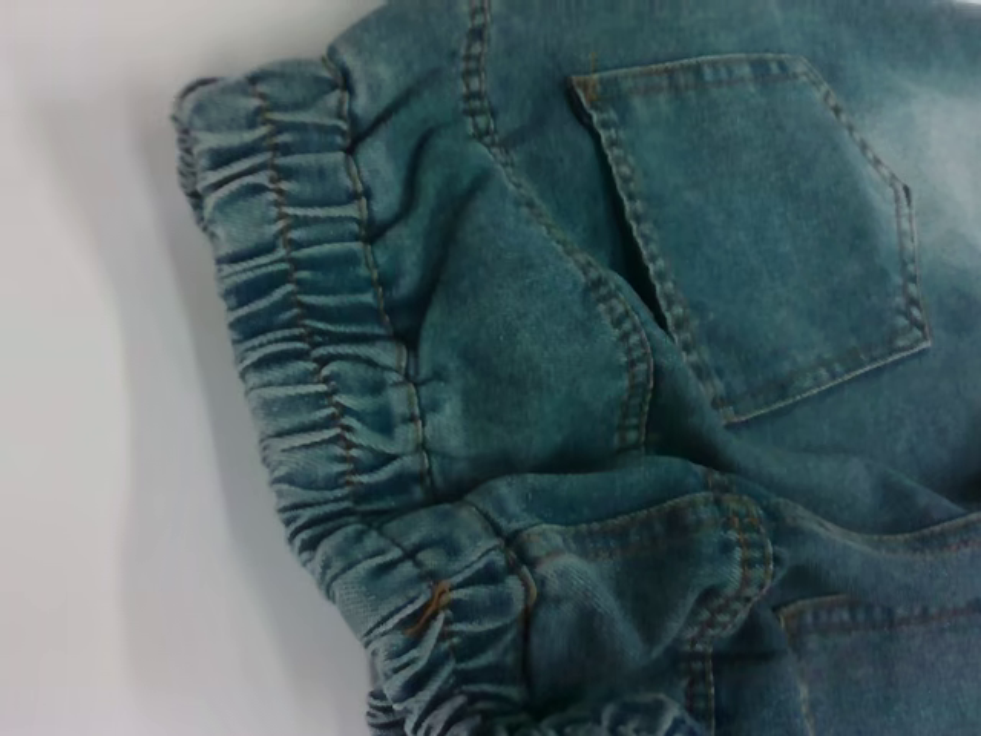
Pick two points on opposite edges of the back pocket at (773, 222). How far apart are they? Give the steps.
Real span ~ 12.0 cm
Edge pixels: (709, 57), (836, 382)
Span in the image = sqrt((836 - 709)**2 + (382 - 57)**2) = 349 px
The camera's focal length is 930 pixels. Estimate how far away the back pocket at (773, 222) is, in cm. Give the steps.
Distance = focal length * real span / span in the image = 930 * 12.0 / 349 = 32.0 cm
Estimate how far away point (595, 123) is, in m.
0.293
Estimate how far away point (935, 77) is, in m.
0.383
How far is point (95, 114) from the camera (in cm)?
22.7
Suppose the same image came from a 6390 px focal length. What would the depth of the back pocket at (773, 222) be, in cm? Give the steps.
Distance = focal length * real span / span in the image = 6390 * 12.0 / 349 = 219.7 cm
